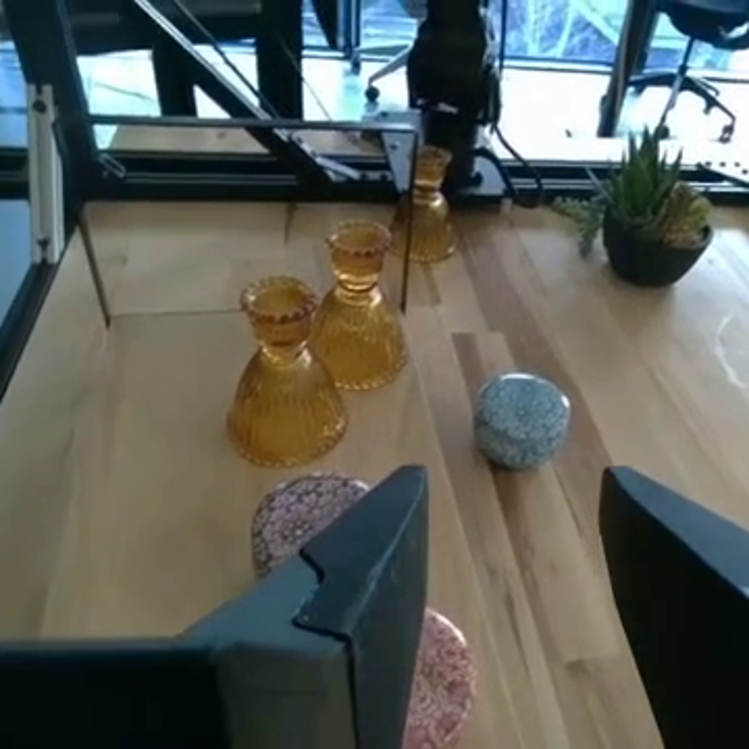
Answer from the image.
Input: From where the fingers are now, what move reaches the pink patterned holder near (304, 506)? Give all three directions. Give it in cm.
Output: 8.3cm left / 10.9cm down / 17.1cm forward
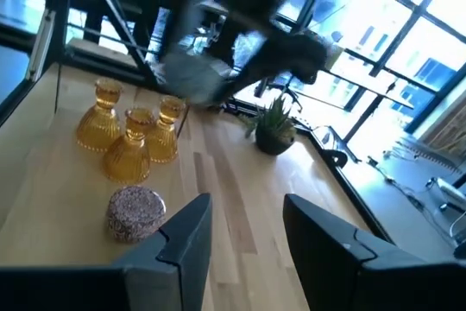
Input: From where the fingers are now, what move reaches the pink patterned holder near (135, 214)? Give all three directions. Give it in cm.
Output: 10.7cm left / 10.8cm down / 16.0cm forward
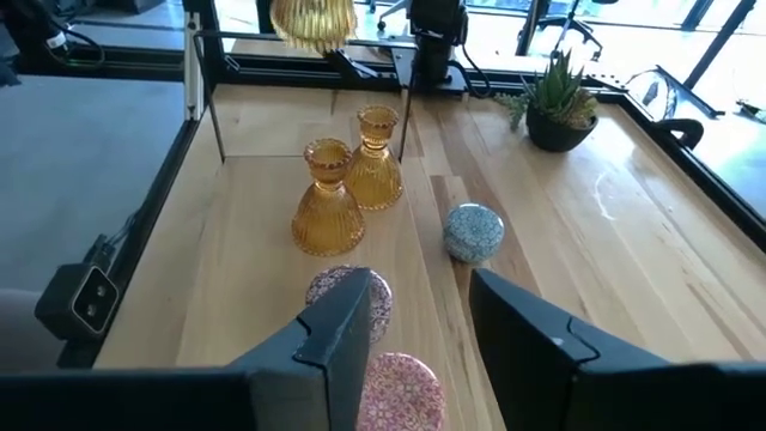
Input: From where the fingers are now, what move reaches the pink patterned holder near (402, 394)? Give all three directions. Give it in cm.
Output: 0.3cm left / 12.9cm down / 8.6cm forward
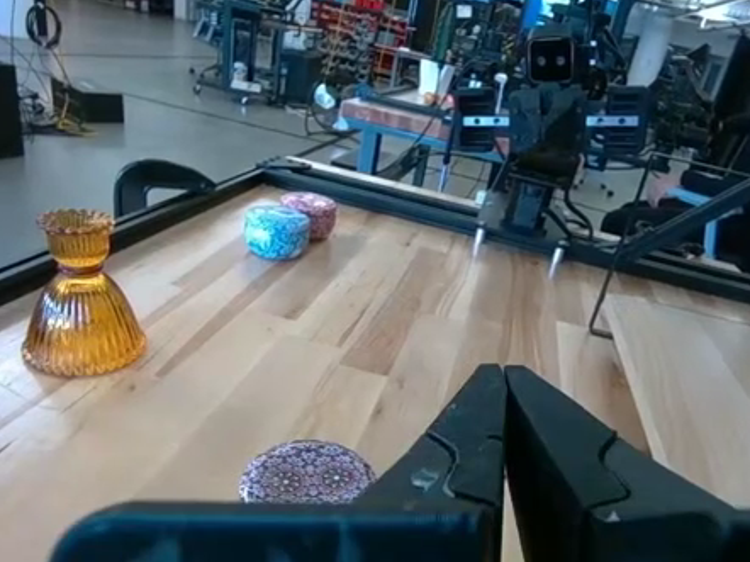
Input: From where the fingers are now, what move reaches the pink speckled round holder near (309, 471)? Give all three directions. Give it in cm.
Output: 7.8cm left / 10.8cm down / 12.2cm forward
